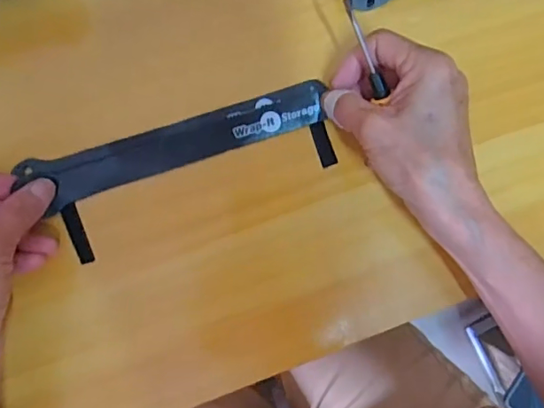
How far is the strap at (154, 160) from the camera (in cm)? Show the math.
Endpoints: (10, 190), (320, 103)
Real span ≈ 20.2 cm
Apparent span = √((320 - 10)² + (190 - 103)²) = 322 px
Focal length ≈ 520 px
Distance from the camera = focal length · real span / apparent span = 520 · 20.2 / 322 = 32.6 cm
